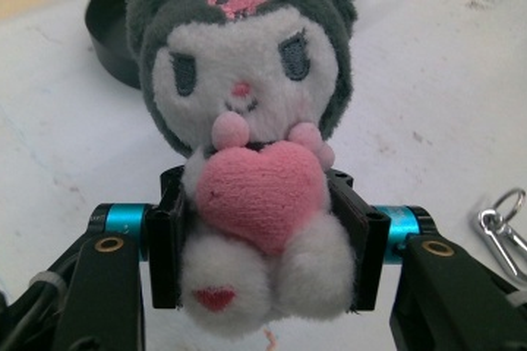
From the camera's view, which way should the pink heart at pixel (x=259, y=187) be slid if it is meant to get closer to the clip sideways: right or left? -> right
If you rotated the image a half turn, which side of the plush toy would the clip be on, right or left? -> left
